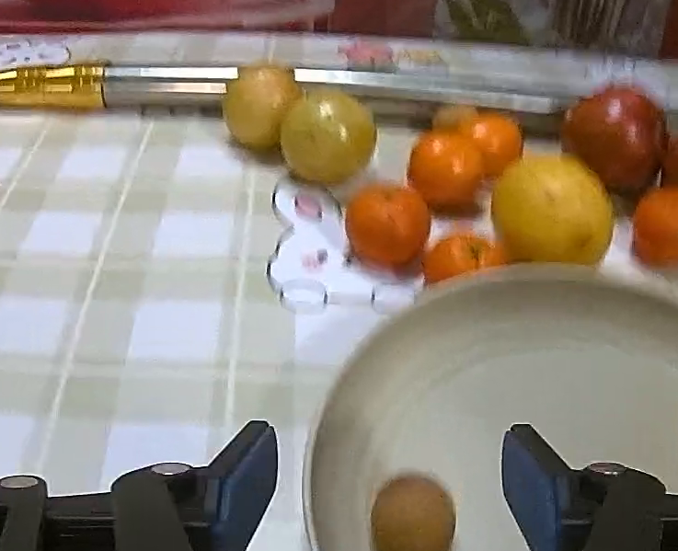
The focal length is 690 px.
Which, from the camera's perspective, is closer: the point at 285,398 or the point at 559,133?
the point at 285,398

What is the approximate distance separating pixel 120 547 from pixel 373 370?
153 mm

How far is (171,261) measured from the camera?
29.1cm

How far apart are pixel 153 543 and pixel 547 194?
0.758 ft

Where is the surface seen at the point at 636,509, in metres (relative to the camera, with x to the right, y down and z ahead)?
(0.040, 0.032, 0.084)

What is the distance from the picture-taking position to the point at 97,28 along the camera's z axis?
0.643 m

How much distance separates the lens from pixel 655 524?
3.14 inches

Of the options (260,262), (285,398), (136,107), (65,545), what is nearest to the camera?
(65,545)

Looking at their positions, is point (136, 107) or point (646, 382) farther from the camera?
point (136, 107)

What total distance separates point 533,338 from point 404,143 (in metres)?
0.158

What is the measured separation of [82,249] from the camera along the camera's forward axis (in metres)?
0.293

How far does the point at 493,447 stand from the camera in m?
0.221

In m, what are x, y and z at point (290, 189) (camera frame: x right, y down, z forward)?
(-0.024, -0.042, 0.335)

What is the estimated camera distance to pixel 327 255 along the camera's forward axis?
29.9 centimetres

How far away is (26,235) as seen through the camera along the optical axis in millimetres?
297

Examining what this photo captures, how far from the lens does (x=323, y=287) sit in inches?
11.16

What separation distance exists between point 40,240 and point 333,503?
0.622ft

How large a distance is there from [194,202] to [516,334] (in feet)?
0.536

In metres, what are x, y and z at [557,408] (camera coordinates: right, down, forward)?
(0.077, 0.048, 0.234)

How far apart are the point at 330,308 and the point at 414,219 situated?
51mm

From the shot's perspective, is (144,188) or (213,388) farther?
(144,188)

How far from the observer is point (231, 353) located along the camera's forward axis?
25.4cm

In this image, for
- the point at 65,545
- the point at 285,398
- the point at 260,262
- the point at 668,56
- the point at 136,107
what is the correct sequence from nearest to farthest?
the point at 65,545 → the point at 285,398 → the point at 260,262 → the point at 136,107 → the point at 668,56
